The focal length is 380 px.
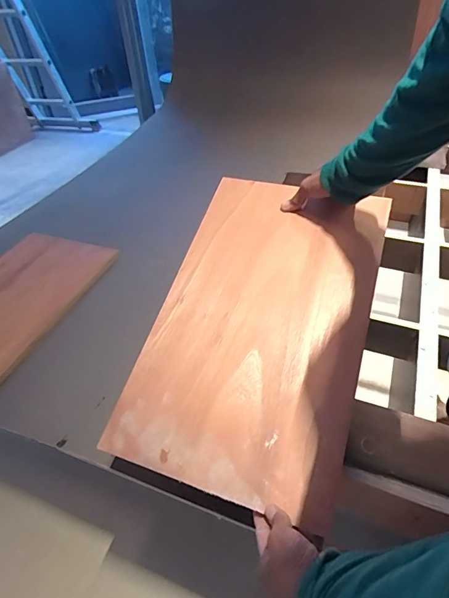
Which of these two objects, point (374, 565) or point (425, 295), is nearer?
point (374, 565)

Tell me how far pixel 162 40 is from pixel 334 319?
2025 millimetres

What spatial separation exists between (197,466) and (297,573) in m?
0.186

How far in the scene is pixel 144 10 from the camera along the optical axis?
1.838 m

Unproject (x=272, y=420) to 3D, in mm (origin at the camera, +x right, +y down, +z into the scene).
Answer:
(67, 168, 522)

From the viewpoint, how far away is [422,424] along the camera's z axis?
688 mm

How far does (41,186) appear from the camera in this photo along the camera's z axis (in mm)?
1962

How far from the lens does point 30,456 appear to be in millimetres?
903

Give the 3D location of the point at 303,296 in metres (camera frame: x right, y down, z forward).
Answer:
(0.128, -0.004, 0.607)

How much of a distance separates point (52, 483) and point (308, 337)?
0.727m

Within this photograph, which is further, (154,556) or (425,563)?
(154,556)

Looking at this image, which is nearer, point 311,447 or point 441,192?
point 311,447

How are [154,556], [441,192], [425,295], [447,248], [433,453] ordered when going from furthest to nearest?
[441,192] > [447,248] > [425,295] > [154,556] > [433,453]

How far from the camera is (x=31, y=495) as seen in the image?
36.01 inches

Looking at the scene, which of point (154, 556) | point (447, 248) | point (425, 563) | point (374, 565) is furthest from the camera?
point (447, 248)

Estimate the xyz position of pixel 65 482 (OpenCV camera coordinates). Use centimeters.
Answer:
(-37.2, 42.8, 87.9)

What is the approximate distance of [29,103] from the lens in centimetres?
197.3

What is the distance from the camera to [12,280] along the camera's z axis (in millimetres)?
1021

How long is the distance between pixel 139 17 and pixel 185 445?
2073 mm

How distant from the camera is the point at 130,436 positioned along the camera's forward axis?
0.539 m

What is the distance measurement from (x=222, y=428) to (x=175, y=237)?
1337 mm

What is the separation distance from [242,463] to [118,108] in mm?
2594

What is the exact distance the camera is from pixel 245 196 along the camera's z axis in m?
0.735
